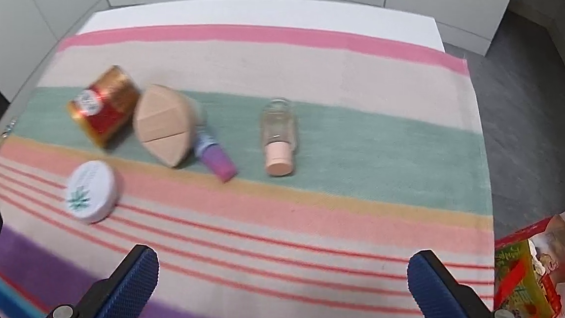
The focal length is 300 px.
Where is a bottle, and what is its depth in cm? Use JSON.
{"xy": [278, 138], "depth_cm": 23.2}
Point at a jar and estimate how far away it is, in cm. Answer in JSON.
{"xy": [103, 105], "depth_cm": 23.2}
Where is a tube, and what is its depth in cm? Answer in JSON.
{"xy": [215, 157], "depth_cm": 23.6}
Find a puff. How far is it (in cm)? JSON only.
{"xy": [163, 127], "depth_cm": 23.0}
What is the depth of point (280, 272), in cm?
20.3
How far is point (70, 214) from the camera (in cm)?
23.3
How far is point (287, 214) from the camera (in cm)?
22.5
